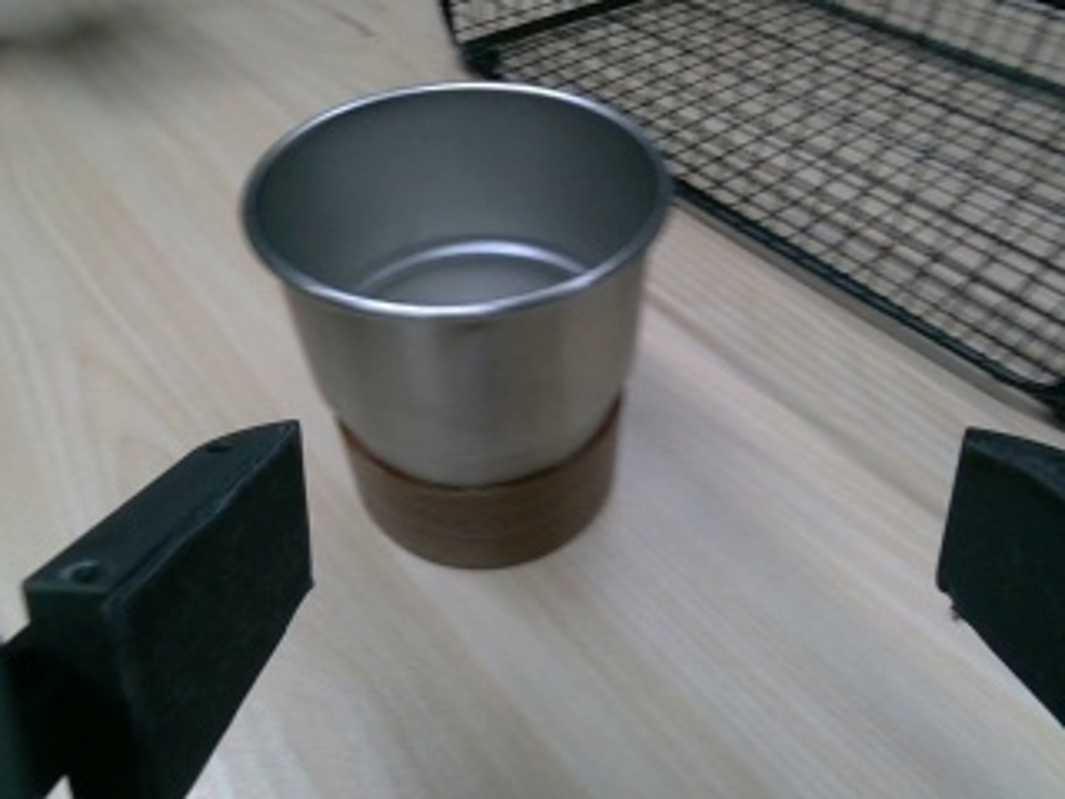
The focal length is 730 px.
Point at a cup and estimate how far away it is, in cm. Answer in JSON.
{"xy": [460, 314], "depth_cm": 11.1}
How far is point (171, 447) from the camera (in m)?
0.20
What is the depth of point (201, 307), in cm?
23.7
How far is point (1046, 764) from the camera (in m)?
0.15
